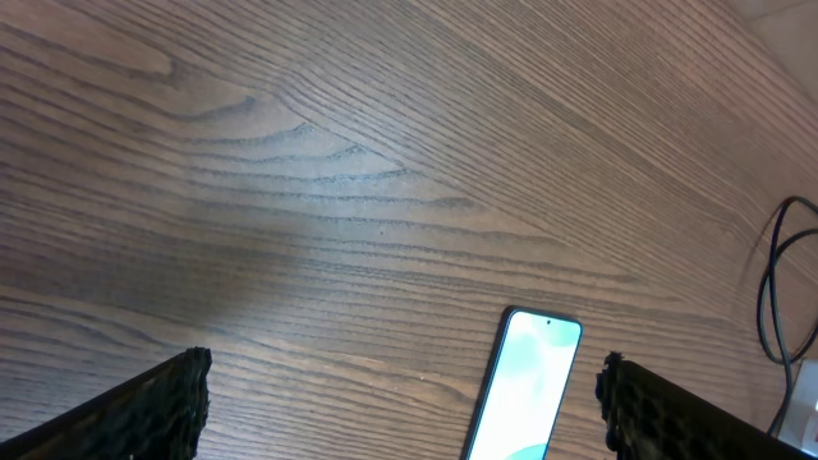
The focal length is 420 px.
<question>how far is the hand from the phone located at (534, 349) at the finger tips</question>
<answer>23.8cm from the fingertips.</answer>
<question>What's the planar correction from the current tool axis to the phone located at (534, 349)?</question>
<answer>It's 9.3cm right and 14.2cm down.</answer>
